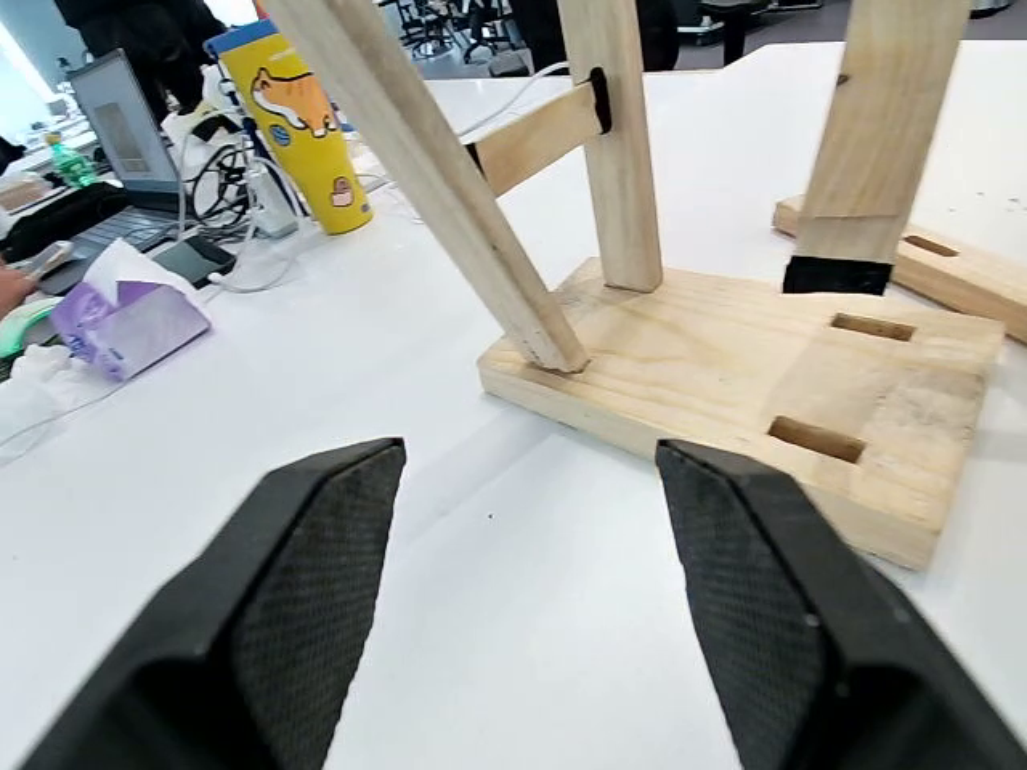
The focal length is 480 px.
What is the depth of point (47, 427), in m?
0.43
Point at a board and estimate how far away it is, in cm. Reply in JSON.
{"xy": [755, 376], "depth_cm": 23.6}
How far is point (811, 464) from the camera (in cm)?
19.6
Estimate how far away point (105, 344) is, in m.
0.44
